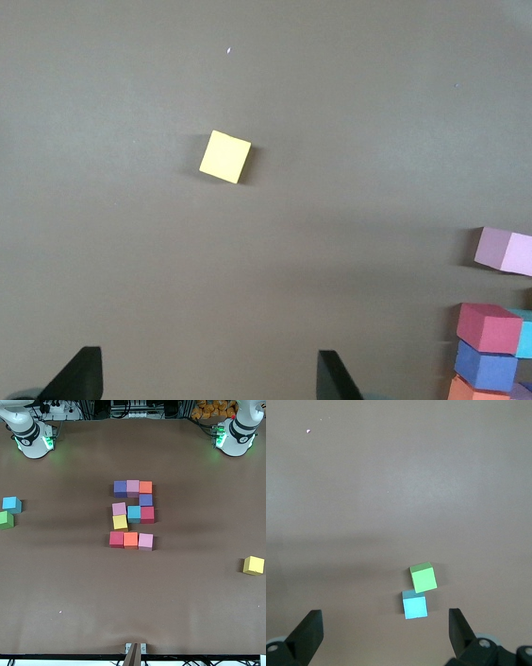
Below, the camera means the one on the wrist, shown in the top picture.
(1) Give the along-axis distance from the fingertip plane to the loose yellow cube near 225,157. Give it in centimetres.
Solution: 38.6 cm
